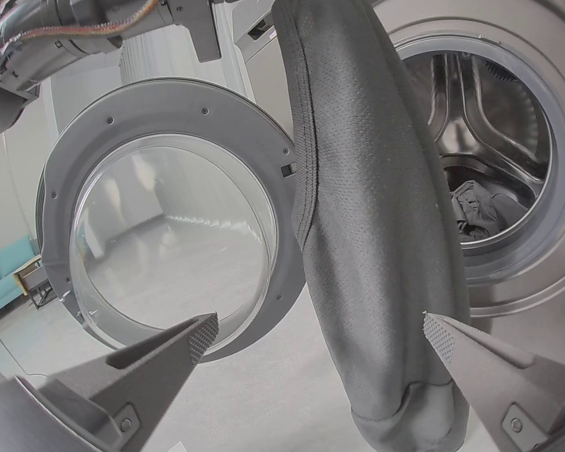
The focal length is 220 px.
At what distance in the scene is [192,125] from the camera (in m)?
0.28

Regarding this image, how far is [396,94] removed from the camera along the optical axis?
85mm

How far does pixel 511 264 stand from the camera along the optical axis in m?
0.19

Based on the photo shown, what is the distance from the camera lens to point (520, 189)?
31.9 centimetres

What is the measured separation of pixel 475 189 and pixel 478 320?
0.24 meters

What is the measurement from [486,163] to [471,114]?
117mm

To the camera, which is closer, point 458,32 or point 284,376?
point 458,32

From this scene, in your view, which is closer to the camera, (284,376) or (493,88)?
(493,88)

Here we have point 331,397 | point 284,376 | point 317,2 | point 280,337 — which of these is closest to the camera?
point 317,2

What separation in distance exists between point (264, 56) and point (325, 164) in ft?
1.14

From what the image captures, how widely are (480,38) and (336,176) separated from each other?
0.754 ft

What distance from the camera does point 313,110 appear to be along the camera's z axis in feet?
0.31

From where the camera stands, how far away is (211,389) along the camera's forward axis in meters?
0.57

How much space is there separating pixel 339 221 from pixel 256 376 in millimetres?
648

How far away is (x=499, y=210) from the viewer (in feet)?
0.93

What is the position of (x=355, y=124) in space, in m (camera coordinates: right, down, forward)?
(0.031, -0.044, 0.086)

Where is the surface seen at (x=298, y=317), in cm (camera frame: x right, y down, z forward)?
(4.9, 31.6, 73.9)

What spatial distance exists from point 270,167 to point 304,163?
22.6 cm

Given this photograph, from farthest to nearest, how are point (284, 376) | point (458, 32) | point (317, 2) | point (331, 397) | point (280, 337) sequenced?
point (280, 337) > point (284, 376) > point (331, 397) > point (458, 32) > point (317, 2)

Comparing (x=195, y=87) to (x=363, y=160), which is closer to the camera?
(x=363, y=160)

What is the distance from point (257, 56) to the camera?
12.96 inches

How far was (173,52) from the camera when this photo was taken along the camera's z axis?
4.504ft

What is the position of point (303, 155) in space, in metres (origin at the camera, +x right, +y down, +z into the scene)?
(0.010, -0.034, 0.104)
